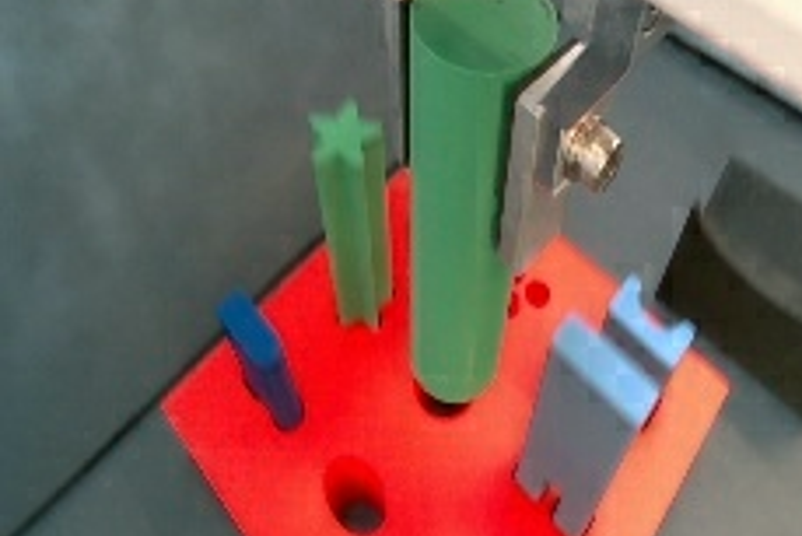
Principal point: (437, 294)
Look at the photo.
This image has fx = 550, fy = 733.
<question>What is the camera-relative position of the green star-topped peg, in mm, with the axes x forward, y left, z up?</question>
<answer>(281, 47, 26)</answer>
